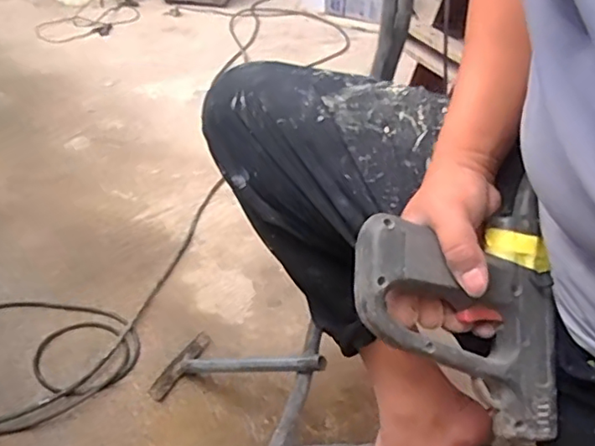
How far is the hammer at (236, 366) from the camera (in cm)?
89.6
